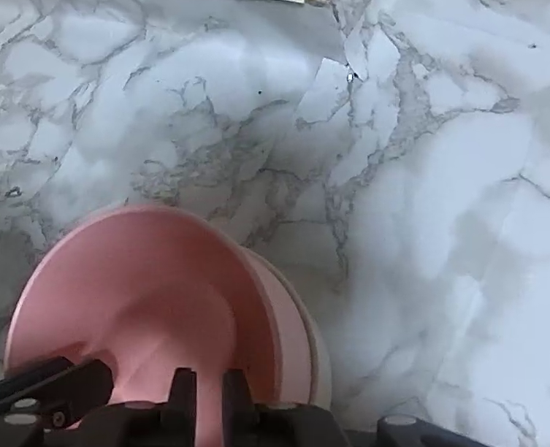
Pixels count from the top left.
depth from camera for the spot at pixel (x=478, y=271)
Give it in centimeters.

approx. 22.9 cm

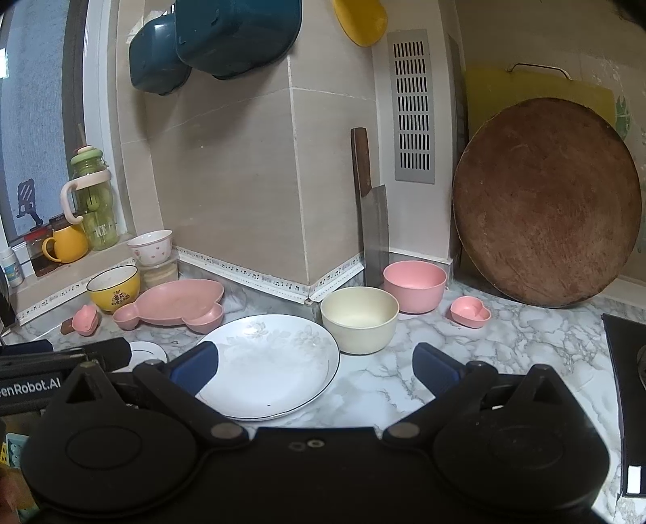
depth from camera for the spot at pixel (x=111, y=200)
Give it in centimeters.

approx. 58.8 cm

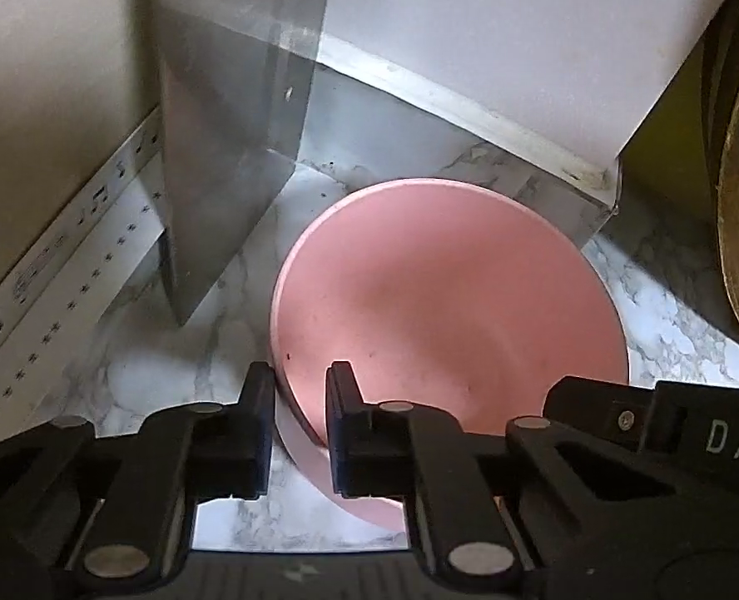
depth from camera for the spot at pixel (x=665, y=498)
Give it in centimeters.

approx. 7.2 cm

